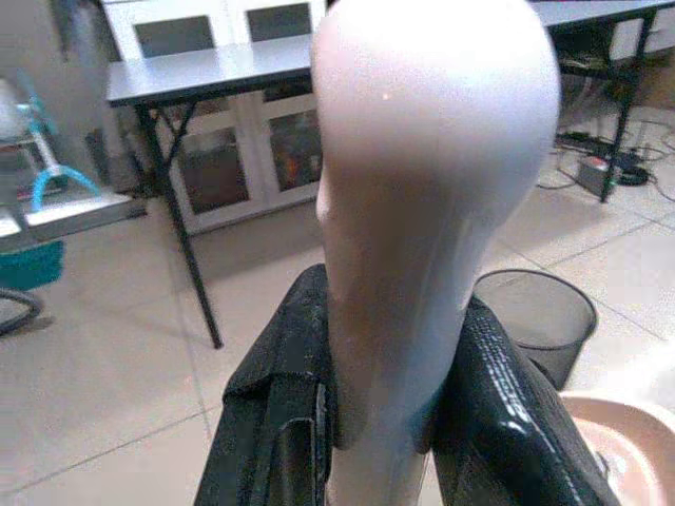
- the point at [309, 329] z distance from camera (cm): 6.7
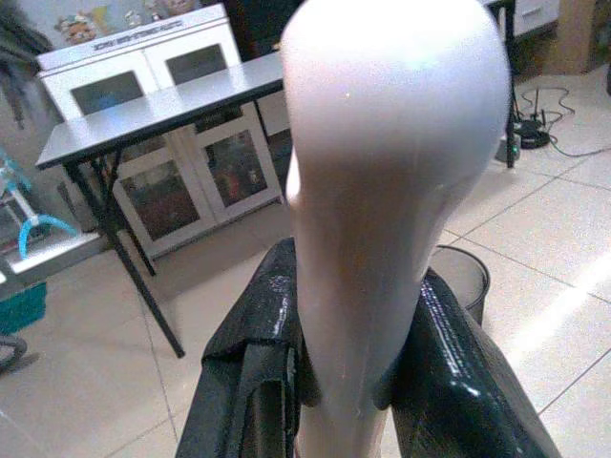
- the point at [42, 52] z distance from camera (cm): 134.4
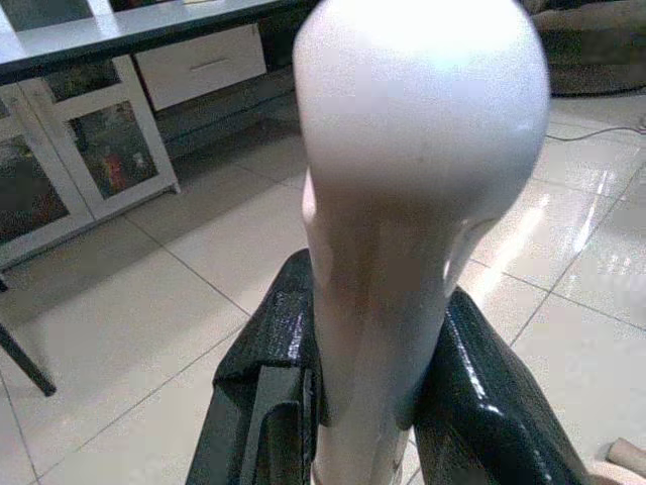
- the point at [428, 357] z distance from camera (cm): 6.1
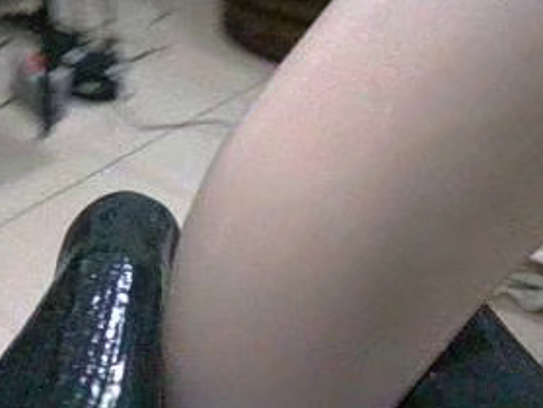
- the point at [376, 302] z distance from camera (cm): 5.8
